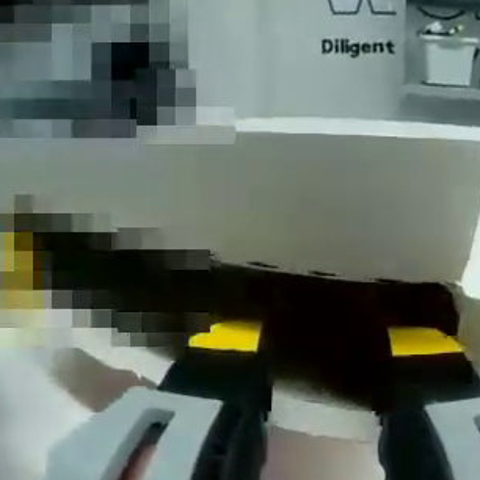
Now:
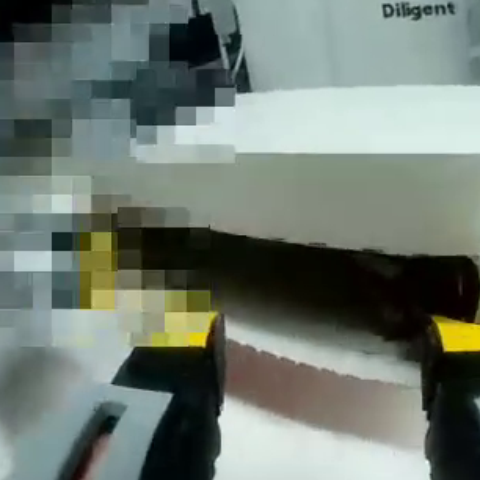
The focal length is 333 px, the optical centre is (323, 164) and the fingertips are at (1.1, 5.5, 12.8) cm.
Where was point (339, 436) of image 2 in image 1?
out of view
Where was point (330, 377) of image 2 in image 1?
[278, 433]
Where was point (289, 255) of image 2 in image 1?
[226, 281]
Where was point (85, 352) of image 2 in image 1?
[8, 387]
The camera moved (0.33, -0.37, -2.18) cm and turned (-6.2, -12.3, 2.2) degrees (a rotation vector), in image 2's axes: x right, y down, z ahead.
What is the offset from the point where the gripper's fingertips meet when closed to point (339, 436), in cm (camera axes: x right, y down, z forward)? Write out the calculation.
Match in image 1: out of view, so can't triangulate
Estimated depth ~ 13.8 cm
Right of the camera ~ 0.9 cm
Down from the camera ~ 15.0 cm
From the fingertips = (right, down, depth) - fingertips = (0.9, 15.0, 13.8) - (1.1, 5.5, 12.8) = (-0.2, 9.5, 1.0) cm
Between the fingers? no
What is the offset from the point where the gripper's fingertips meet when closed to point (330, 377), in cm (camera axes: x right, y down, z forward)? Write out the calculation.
Match in image 1: (278, 433)
Lens distortion: too large to triangulate
Estimated depth ~ 17.6 cm
Right of the camera ~ 0.4 cm
Down from the camera ~ 13.2 cm
From the fingertips = (right, down, depth) - fingertips = (0.4, 13.2, 17.6) - (1.1, 5.5, 12.8) = (-0.7, 7.7, 4.8) cm
Between the fingers? no
